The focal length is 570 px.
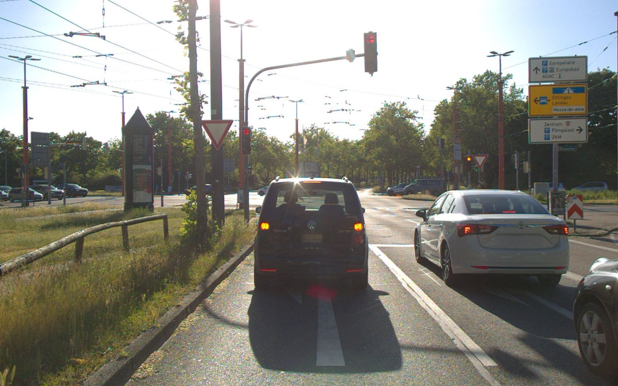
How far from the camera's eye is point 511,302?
753 cm

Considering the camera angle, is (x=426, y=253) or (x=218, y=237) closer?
(x=426, y=253)

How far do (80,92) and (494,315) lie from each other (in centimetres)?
2087

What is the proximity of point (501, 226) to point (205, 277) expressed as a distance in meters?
4.40

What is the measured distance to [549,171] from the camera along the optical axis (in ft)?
235

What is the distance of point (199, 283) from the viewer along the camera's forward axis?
315 inches

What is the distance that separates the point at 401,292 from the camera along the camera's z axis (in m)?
8.15

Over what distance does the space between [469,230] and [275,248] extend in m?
2.81

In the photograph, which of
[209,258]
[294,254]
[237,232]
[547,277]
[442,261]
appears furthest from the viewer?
[237,232]

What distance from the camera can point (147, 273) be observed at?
8.09 m

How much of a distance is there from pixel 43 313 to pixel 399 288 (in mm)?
5128

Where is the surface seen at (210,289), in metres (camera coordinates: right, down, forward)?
(-1.35, 1.27, 7.83)

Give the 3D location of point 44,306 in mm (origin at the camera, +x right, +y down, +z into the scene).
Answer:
(-2347, 962, 5077)

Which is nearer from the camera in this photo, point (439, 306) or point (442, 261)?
point (439, 306)

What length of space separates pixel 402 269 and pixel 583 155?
2515 inches

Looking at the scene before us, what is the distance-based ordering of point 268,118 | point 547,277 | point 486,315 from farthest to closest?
point 268,118 → point 547,277 → point 486,315

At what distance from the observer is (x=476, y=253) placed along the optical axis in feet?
26.9

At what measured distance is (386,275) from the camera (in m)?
9.78

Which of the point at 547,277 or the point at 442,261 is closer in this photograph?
the point at 547,277

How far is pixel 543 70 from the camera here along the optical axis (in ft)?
72.7

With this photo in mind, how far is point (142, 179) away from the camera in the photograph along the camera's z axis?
29.9 metres

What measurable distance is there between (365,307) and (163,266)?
3311 millimetres

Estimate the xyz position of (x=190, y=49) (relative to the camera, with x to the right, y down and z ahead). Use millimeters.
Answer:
(-2562, -2957, 12227)
